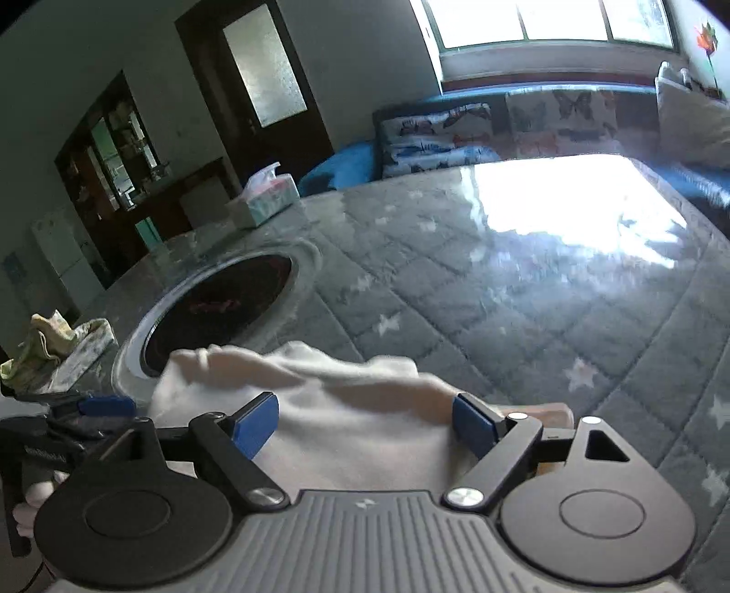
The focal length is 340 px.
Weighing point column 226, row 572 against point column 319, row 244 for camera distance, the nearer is point column 226, row 572.
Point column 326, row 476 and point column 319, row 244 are 33 centimetres apart.
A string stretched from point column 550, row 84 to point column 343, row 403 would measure 203 centimetres.
